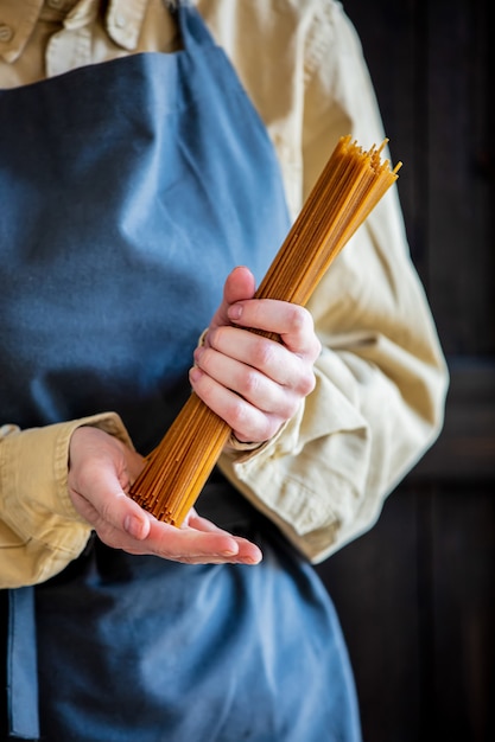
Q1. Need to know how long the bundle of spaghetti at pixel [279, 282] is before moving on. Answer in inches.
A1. 10

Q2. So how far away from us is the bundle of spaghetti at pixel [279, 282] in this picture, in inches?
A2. 26

